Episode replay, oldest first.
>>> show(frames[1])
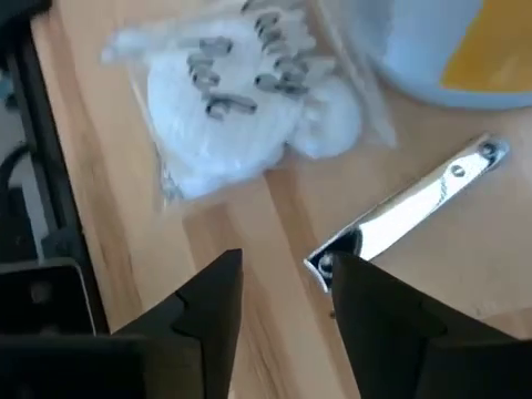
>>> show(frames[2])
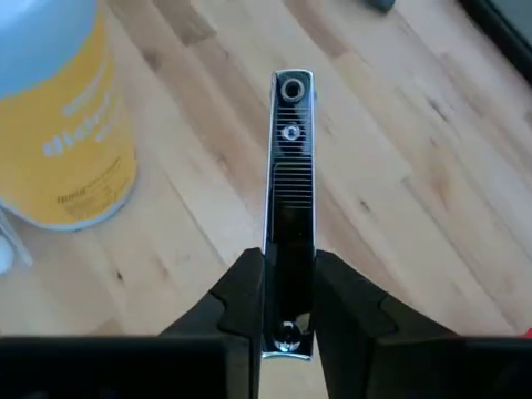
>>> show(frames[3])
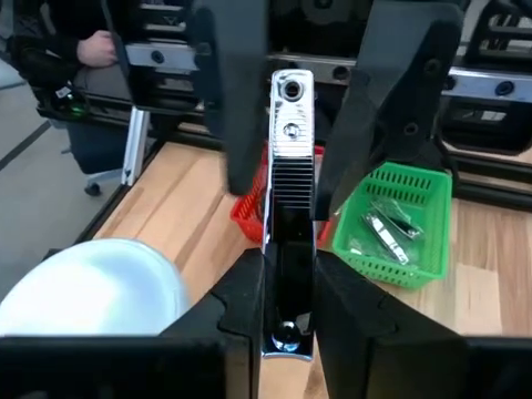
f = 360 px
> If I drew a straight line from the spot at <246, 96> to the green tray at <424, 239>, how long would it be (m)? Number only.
0.393
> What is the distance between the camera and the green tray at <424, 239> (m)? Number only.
0.444
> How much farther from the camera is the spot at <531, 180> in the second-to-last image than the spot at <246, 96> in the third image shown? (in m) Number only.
0.303
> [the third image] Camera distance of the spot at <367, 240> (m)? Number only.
0.453
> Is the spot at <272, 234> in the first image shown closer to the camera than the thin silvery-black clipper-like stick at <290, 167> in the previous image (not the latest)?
No.
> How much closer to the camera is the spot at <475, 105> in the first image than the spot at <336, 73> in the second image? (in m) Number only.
0.270
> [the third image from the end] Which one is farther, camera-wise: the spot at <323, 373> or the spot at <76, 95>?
spot at <76, 95>
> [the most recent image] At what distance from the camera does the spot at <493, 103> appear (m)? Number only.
0.147
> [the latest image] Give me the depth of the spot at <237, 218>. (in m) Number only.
0.427
